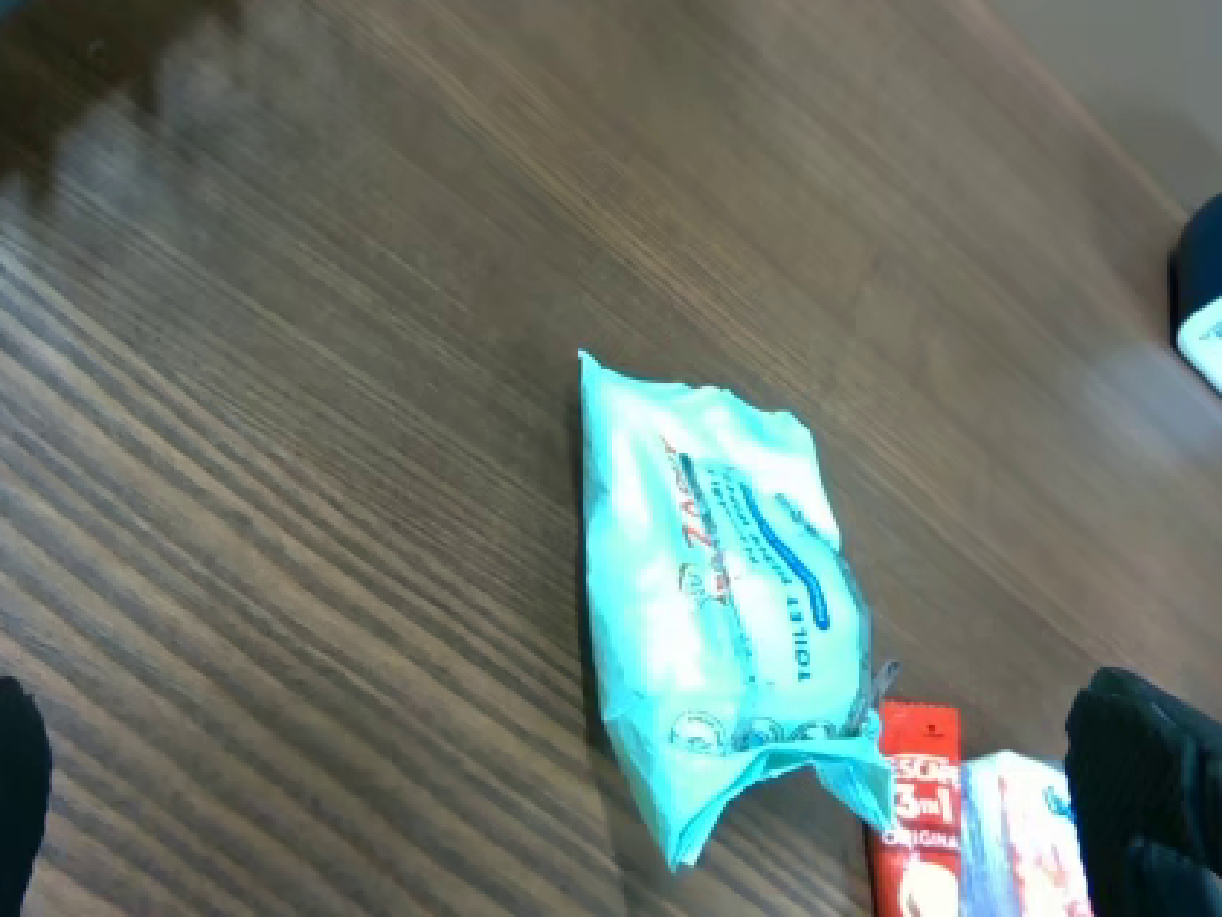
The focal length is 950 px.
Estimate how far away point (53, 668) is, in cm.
16.8
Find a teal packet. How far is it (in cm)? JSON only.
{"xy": [741, 689], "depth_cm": 20.0}
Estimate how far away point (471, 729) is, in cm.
20.6
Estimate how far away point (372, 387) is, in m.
0.228
